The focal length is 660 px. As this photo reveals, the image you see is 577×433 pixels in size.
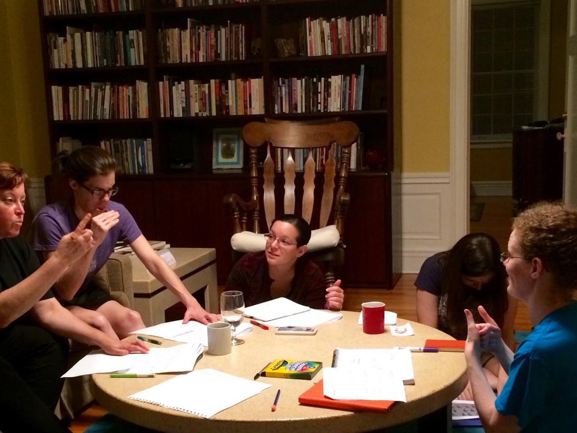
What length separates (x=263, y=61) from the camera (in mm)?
4106

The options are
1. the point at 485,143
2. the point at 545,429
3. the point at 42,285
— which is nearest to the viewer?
the point at 545,429

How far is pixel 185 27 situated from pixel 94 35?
0.60 meters

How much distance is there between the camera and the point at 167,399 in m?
1.43

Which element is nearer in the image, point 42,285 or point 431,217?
point 42,285

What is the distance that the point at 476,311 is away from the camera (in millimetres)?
2287

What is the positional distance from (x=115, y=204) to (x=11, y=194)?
85 centimetres

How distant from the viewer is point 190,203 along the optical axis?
14.1 ft

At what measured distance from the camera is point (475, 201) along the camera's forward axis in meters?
7.79

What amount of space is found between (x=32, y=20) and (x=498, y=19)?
5.35 m

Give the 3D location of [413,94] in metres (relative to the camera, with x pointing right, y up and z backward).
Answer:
(0.80, 0.78, -4.32)

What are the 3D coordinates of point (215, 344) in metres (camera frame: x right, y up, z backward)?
(-0.19, -0.34, -1.73)

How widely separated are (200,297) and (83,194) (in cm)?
110

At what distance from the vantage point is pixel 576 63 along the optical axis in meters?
4.63

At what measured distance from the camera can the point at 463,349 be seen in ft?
5.77

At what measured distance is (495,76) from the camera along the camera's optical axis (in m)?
7.95

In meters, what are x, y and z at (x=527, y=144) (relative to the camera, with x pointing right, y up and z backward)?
(2.17, 0.65, -6.11)

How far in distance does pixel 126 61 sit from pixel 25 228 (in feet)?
4.93

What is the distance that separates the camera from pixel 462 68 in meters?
4.21

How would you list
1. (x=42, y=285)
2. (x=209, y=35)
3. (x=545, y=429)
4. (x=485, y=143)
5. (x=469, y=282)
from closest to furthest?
(x=545, y=429), (x=42, y=285), (x=469, y=282), (x=209, y=35), (x=485, y=143)

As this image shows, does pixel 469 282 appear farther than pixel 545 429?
Yes

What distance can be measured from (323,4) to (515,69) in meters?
4.39
